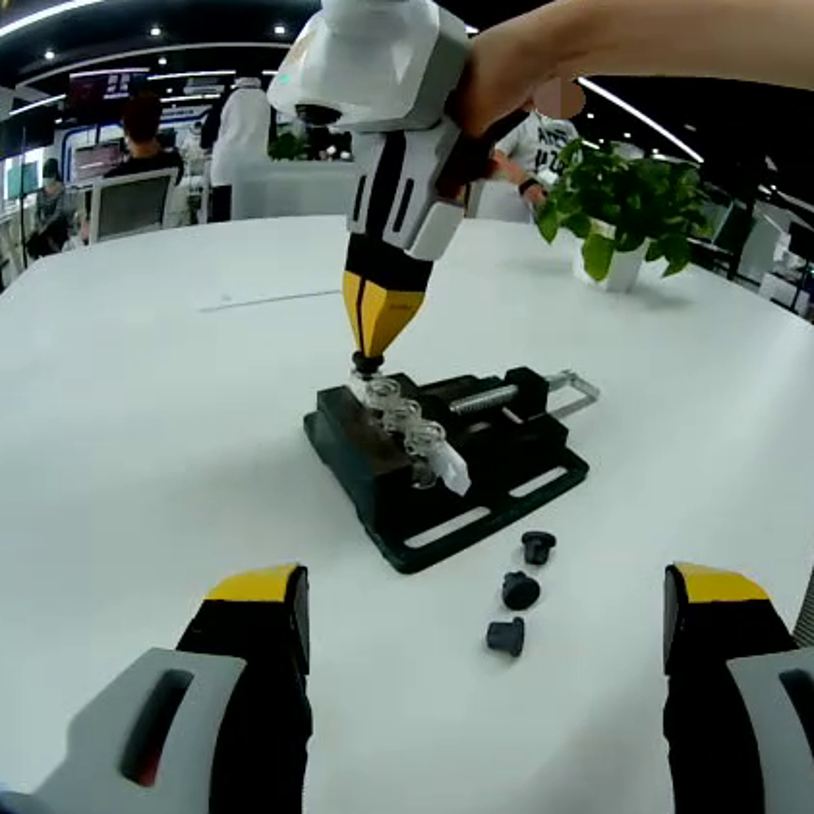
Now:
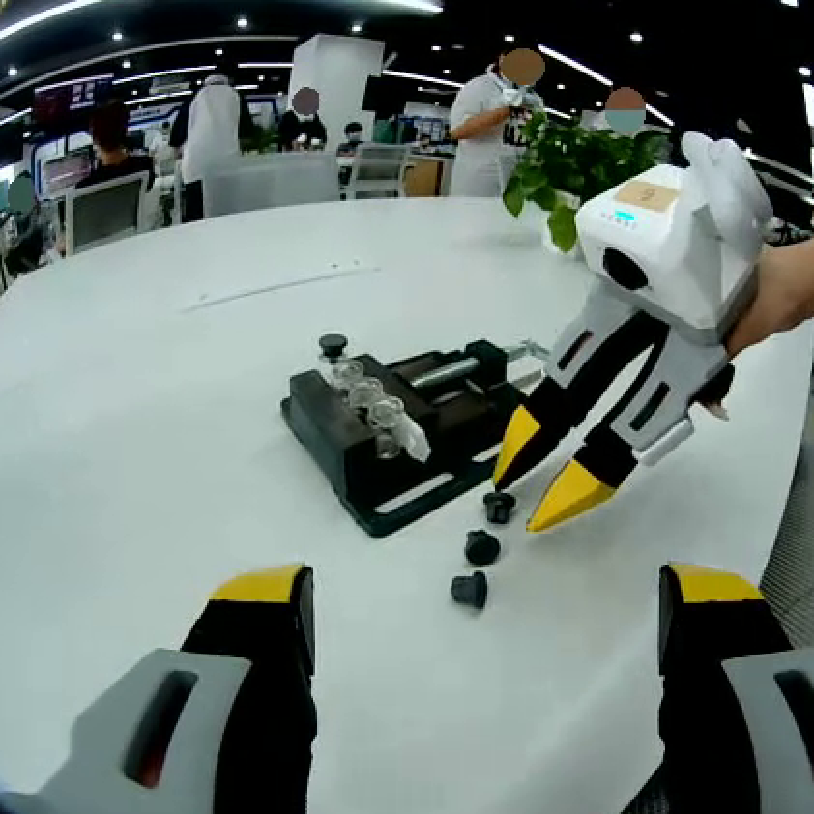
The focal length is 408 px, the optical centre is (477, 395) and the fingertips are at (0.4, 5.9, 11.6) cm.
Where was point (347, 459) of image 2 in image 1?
[377, 486]
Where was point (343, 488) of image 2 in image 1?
[370, 517]
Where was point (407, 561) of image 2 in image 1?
[437, 599]
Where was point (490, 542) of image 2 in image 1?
[529, 585]
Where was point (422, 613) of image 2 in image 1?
[453, 657]
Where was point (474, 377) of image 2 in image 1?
[513, 406]
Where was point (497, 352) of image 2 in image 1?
[539, 381]
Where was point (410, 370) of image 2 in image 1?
[445, 393]
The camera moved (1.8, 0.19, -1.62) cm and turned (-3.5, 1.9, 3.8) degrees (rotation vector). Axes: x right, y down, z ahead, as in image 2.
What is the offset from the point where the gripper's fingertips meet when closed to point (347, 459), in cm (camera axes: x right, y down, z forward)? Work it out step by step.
In image 1: (377, 486)
Lens distortion: too large to triangulate
Depth by eye ≈ 20.5 cm
Right of the camera ≈ -6.9 cm
Down from the camera ≈ 3.4 cm
From the fingertips = (right, down, depth) − fingertips = (-6.9, 3.4, 20.5) − (0.4, 5.9, 11.6) = (-7.3, -2.5, 8.9) cm
Between the fingers? no
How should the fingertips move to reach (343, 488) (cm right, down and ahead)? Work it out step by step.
In image 1: (370, 517)
Lens distortion: too large to triangulate
Depth by eye ≈ 21.6 cm
Right of the camera ≈ -7.5 cm
Down from the camera ≈ 5.2 cm
From the fingertips = (right, down, depth) − fingertips = (-7.5, 5.2, 21.6) − (0.4, 5.9, 11.6) = (-7.9, -0.7, 10.0) cm
Between the fingers? no
